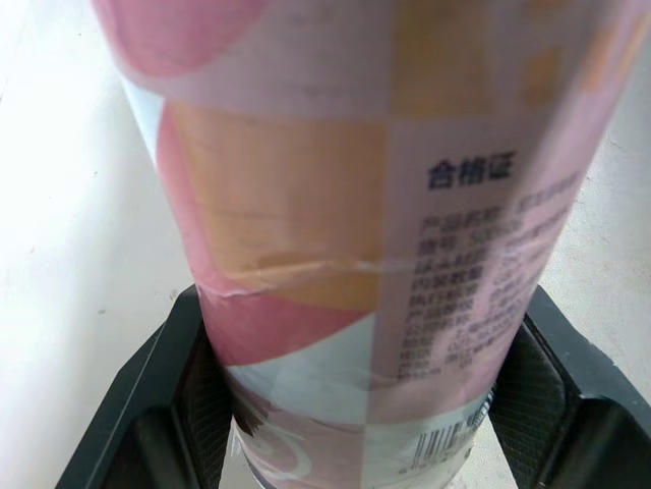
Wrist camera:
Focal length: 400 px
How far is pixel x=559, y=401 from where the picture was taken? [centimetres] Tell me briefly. Somewhere near 5.8 cm.
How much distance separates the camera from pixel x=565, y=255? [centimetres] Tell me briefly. About 12.8 cm.
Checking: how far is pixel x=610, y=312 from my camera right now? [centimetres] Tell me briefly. 11.9 cm.
